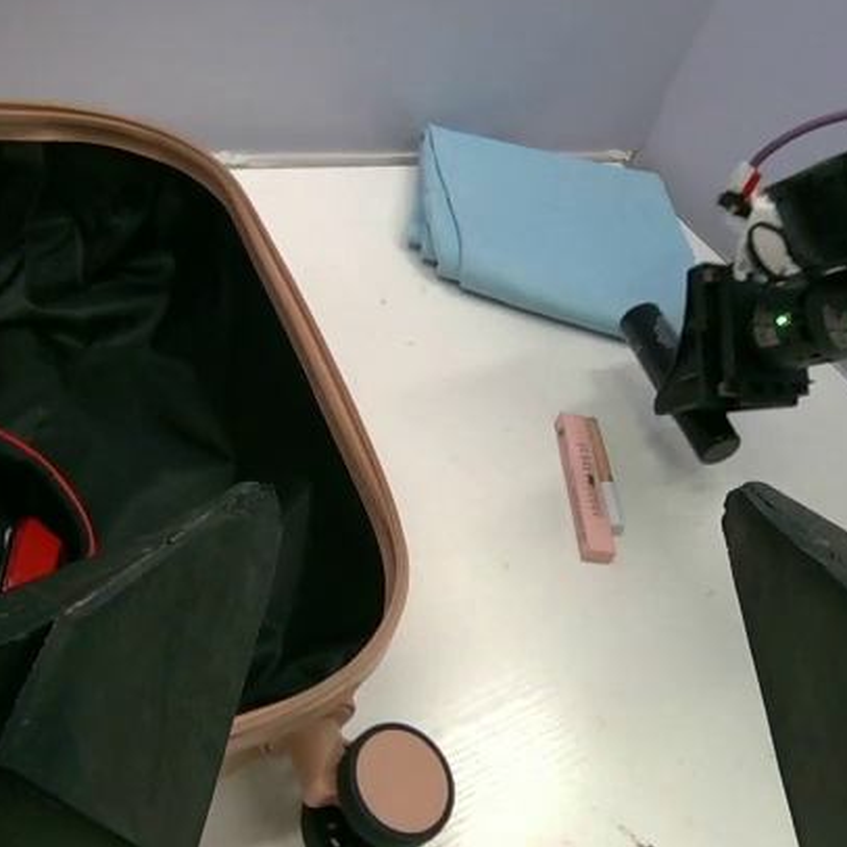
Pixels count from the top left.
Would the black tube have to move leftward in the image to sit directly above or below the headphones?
yes

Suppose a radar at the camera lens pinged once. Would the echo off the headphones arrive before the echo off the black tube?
yes

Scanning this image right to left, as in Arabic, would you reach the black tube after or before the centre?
before

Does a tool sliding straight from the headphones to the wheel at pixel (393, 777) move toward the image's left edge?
no

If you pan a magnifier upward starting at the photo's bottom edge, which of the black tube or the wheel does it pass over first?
the wheel

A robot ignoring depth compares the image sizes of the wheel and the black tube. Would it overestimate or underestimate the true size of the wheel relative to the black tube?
overestimate

